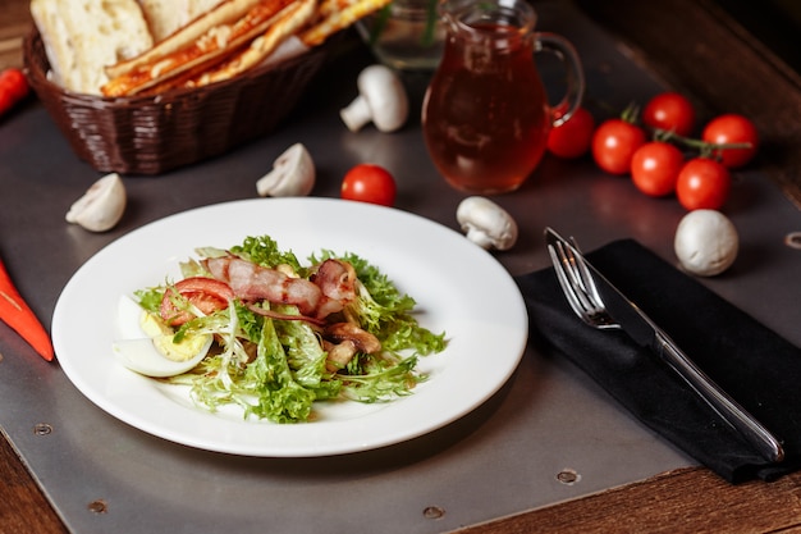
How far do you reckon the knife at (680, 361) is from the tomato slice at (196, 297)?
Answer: Approx. 27.6 centimetres
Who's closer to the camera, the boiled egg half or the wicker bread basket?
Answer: The boiled egg half
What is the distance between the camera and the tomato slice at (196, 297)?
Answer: Approx. 100.7 centimetres
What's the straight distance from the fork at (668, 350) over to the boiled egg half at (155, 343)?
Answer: Approx. 29.0 centimetres
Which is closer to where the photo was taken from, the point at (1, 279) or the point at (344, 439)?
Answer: The point at (344, 439)
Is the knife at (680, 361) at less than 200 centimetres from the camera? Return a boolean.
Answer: True
